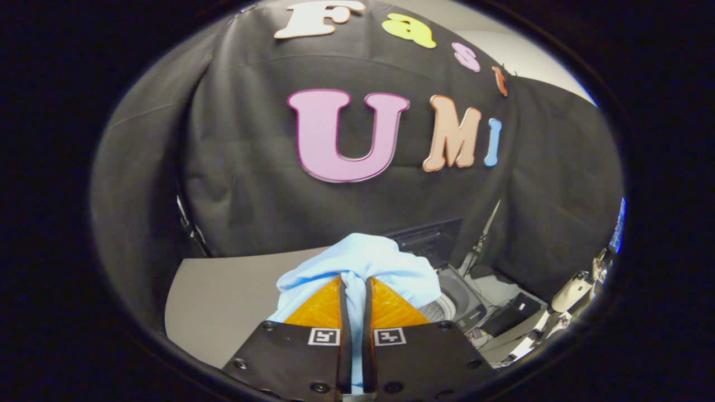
Input: How much farther off is the surface at (298, 115) than the surface at (395, 333)? Measure in centimetres. No need to be exact.
Output: approximately 32 cm
Input: I'd like the distance from the camera to the surface at (500, 117). Measure in centimetres. No need to be exact.
Output: approximately 59 cm
Input: Is the surface at (376, 229) or is the plain grey tabletop at (223, 301) the farther one from the camera?
Output: the surface at (376, 229)
Input: Which is the far one, the surface at (485, 237) or the surface at (418, 158)?
Output: the surface at (485, 237)
Input: Depth estimate for the surface at (368, 116), please. Measure in centimetres. No need to be exact.
Output: approximately 43 cm
